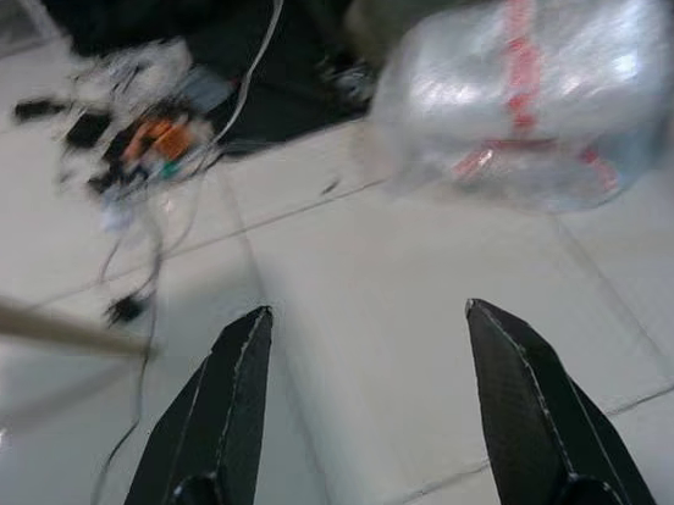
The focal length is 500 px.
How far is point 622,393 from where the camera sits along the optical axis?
75.1 cm

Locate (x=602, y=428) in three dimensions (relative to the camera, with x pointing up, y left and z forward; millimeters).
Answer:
(-25, -38, 72)

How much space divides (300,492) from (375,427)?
0.472ft

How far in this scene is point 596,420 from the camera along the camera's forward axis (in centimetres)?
7.3

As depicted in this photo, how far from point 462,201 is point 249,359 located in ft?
2.97

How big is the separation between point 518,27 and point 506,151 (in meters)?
0.20

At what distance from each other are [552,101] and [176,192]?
715mm

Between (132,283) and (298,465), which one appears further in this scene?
(132,283)

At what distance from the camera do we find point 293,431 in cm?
77.3

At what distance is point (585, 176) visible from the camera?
0.90 metres

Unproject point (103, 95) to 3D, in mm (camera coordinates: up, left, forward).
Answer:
(375, 558, 1186)

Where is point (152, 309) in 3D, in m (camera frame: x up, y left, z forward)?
(-0.102, 0.333, 0.894)

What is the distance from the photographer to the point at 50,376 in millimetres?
848

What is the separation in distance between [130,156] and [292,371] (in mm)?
590

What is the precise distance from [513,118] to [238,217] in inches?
20.69

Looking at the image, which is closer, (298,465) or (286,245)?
(298,465)

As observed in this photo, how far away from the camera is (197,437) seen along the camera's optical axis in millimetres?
72

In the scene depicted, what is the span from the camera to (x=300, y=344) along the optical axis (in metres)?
0.84

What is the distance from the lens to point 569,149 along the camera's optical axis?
2.826 feet

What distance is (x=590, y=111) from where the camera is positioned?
0.78 meters

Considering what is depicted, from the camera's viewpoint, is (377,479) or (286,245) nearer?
(377,479)
